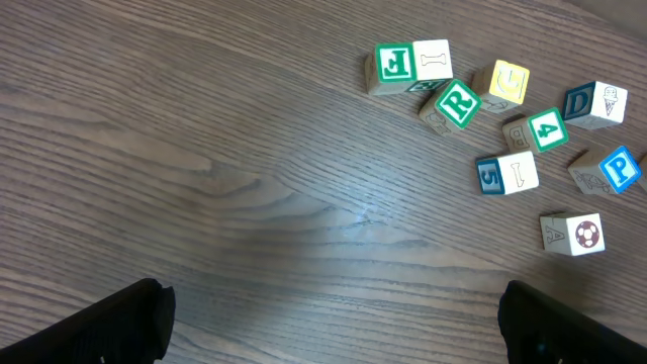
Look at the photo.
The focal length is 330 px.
The lateral offset of the loose cubes near [505, 132] from the gripper fingertips is 15.8 centimetres to the right.
